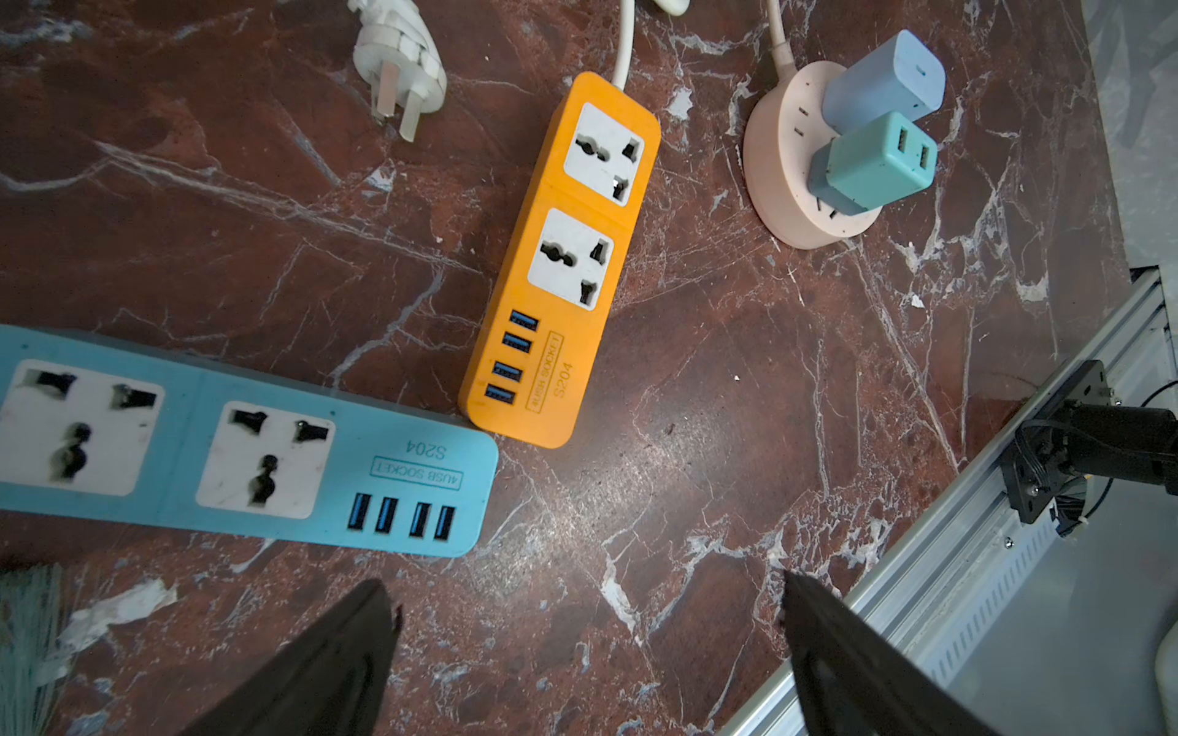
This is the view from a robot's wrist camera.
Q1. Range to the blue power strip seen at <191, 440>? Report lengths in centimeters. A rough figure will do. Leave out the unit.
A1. 13

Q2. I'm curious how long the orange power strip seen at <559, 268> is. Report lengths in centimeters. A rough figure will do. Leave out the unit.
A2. 16

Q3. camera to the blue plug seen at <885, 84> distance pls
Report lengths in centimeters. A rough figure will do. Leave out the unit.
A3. 22

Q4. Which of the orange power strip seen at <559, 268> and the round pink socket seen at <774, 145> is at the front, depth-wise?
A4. orange power strip

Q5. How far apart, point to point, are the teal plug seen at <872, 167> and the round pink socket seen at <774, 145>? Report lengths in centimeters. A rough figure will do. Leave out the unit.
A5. 5

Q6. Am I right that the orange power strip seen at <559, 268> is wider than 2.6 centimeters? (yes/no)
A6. Yes

